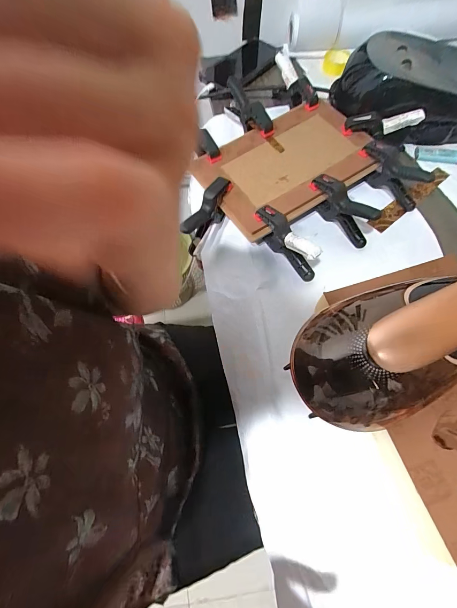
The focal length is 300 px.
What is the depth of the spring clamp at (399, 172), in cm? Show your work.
Edges: (371, 140), (430, 182)
True size ≈ 10.4 cm
Size in pixels = √((430 − 371)² + (182 − 140)²) = 72 px
Distance from the camera = focal length × true size / size in pixels = 300 × 10.4 / 72 = 43.3 cm
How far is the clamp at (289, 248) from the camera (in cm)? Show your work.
Edges: (260, 208), (309, 281)
True size ≈ 11.6 cm
Size in pixels = √((309 − 260)² + (281 − 208)²) = 88 px
Distance from the camera = focal length × true size / size in pixels = 300 × 11.6 / 88 = 39.5 cm
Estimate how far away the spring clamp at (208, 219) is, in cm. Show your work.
Edges: (231, 185), (188, 248)
True size ≈ 10.8 cm
Size in pixels = √((231 − 188)² + (248 − 185)²) = 76 px
Distance from the camera = focal length × true size / size in pixels = 300 × 10.8 / 76 = 42.6 cm
